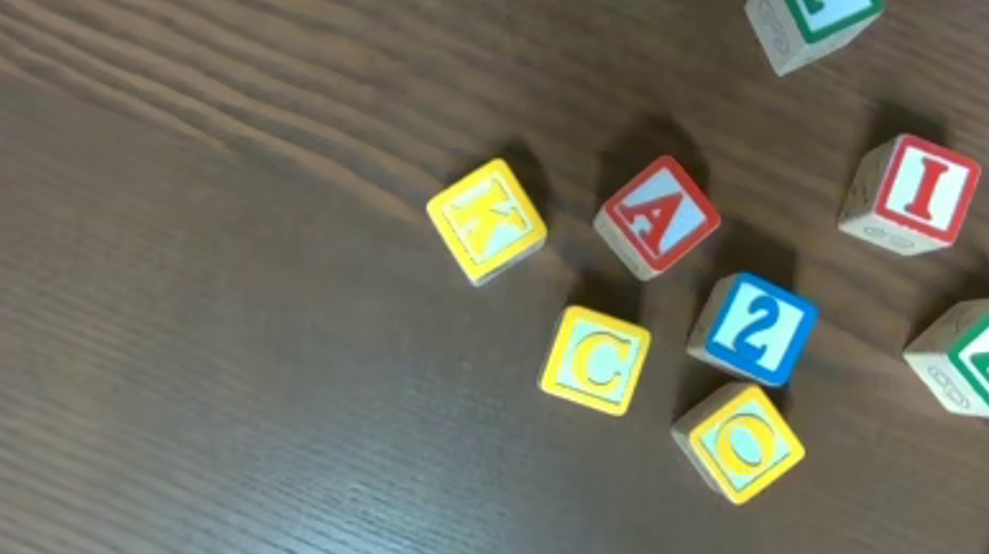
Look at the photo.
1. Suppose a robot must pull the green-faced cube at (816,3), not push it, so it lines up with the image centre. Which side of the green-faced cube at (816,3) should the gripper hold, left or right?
left
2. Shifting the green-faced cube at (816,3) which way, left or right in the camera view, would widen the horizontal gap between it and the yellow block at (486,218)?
right
